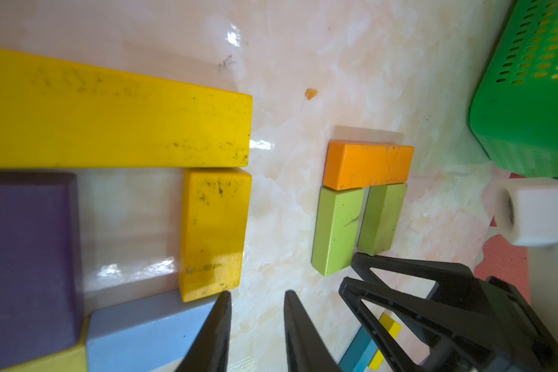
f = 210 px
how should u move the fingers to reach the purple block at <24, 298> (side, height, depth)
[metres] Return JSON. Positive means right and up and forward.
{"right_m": -0.08, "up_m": 0.03, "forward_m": -0.02}
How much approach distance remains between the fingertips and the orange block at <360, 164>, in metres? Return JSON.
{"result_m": 0.07}
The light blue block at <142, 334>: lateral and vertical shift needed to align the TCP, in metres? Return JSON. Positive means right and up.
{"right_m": -0.05, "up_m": -0.01}
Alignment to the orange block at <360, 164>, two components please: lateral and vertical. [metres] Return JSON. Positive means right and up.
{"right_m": 0.07, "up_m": 0.03}
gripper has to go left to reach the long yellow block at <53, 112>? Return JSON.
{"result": true}
